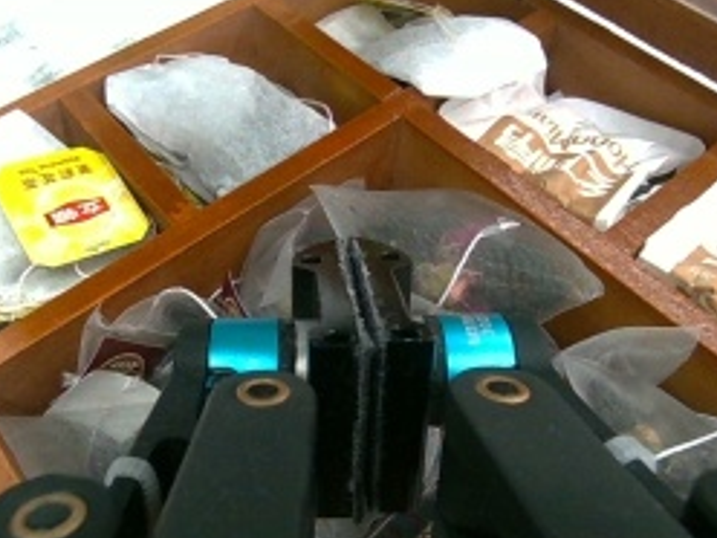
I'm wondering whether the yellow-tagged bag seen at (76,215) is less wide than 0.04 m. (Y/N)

Y

